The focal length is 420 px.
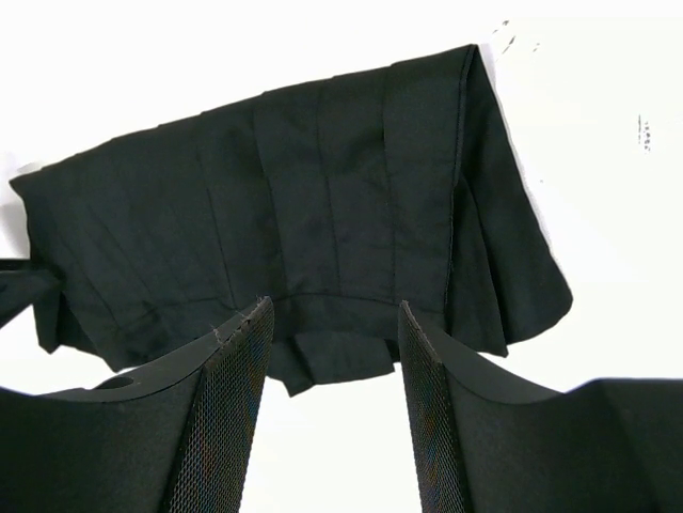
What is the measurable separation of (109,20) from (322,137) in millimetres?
200

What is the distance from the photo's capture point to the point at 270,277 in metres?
0.32

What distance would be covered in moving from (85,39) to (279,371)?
0.31 metres

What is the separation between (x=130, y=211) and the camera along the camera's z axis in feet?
1.10

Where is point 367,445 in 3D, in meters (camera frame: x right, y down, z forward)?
(0.015, 0.172, 0.374)

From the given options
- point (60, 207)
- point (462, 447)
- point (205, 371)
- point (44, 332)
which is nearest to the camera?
point (462, 447)

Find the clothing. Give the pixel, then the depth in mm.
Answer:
[299,203], 292 mm

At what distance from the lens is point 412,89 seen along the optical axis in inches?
9.34

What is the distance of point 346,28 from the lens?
262mm

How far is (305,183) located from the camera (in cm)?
28.4

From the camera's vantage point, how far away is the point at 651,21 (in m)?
0.21

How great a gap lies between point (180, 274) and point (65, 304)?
151 mm

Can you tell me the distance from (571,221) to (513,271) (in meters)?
0.05

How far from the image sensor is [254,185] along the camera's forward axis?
295mm

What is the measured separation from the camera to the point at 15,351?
0.51m

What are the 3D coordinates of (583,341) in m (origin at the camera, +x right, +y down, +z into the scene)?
(0.157, 0.059, 0.281)

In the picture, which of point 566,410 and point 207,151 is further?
point 207,151

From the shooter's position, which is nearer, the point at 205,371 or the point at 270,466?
the point at 205,371
